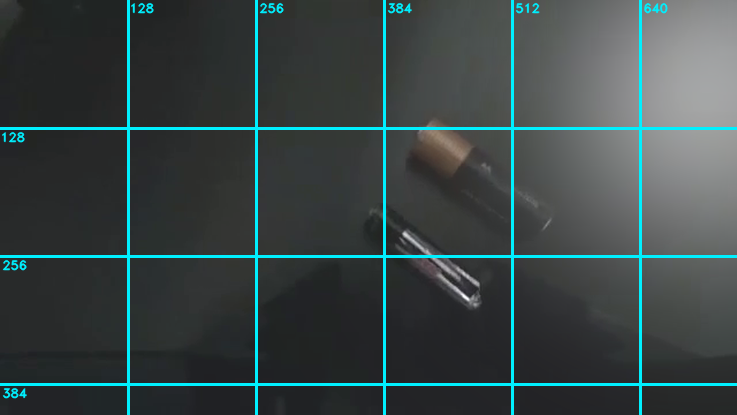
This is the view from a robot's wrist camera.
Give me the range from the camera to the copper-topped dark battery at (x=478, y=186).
~121 mm
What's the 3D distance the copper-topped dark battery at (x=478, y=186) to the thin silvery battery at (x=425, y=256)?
~29 mm
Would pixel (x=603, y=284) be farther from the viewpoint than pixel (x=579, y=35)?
no
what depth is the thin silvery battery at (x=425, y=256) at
~118 mm
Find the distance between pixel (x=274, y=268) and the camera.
~124 mm
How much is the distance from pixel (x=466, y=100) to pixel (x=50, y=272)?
~156 mm
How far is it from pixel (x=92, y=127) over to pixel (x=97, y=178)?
~20 mm
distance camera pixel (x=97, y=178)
~130 mm
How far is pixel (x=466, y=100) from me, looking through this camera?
~140 mm
